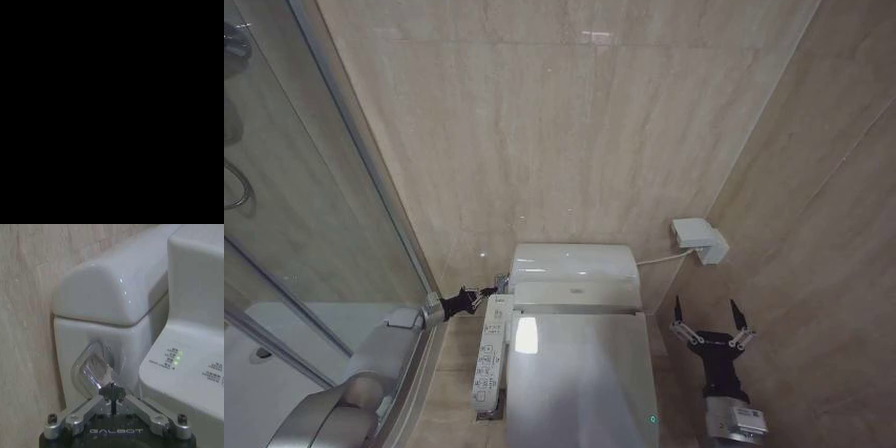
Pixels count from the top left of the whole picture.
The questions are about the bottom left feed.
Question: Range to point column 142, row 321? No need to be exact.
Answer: Along the camera's viewing axis, point column 142, row 321 is 250 millimeters out.

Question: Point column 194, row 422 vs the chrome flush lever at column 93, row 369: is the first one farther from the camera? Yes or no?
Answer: No

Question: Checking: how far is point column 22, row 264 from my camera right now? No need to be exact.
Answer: Point column 22, row 264 appears at a camera distance of 263 millimeters.

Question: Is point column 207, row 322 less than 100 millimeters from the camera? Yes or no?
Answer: No

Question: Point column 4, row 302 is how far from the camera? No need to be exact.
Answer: The distance between the lens and point column 4, row 302 is 241 millimeters.

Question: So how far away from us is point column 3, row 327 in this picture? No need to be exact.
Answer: Point column 3, row 327 sits 239 millimeters from the camera.

